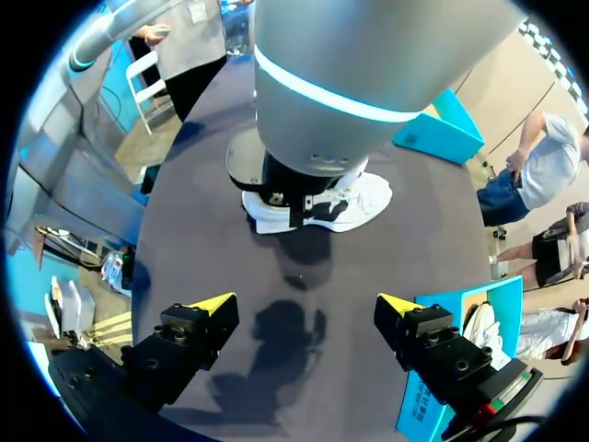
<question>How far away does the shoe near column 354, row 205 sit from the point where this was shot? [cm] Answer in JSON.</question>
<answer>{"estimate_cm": 34.3}</answer>
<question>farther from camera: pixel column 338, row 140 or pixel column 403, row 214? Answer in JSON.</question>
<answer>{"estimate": "pixel column 403, row 214"}</answer>
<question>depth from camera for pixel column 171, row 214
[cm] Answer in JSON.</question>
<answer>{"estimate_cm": 36.5}</answer>
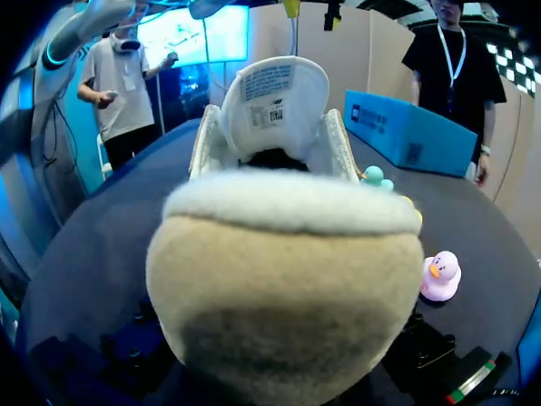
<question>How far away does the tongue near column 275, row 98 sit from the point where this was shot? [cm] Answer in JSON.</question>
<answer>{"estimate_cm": 10.0}</answer>
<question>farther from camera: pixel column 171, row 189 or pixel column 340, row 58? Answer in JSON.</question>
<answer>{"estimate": "pixel column 340, row 58"}</answer>
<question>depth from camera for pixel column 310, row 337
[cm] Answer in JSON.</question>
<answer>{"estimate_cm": 3.8}</answer>
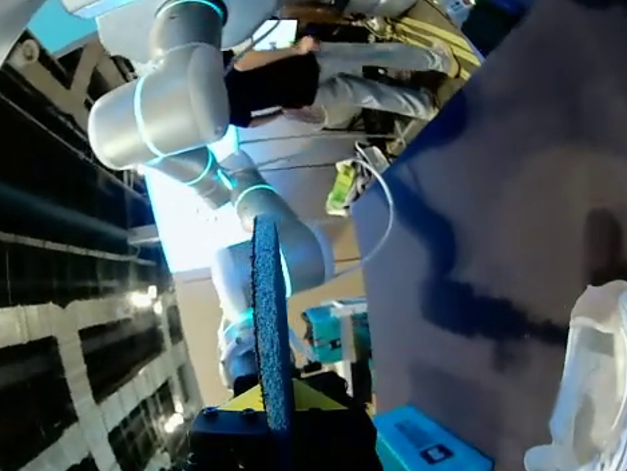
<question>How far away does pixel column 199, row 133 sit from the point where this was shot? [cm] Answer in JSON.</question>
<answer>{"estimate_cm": 30.1}</answer>
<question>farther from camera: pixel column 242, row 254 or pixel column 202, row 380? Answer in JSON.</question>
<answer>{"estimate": "pixel column 202, row 380"}</answer>
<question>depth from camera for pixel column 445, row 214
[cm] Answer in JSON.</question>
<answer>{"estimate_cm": 50.3}</answer>
